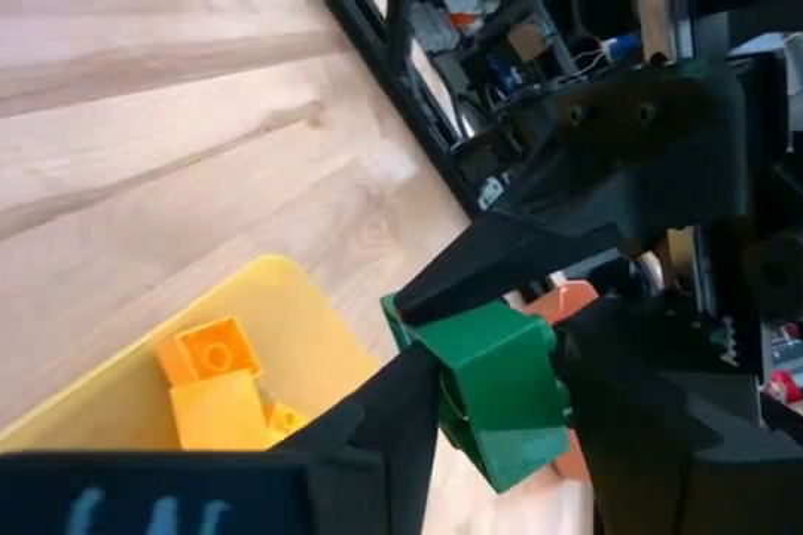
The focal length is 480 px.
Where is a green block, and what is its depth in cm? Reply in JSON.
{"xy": [491, 342], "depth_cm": 8.6}
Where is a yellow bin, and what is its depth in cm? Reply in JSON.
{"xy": [109, 413], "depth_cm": 18.7}
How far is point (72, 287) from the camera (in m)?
0.195
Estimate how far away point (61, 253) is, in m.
0.198
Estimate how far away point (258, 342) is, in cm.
23.8
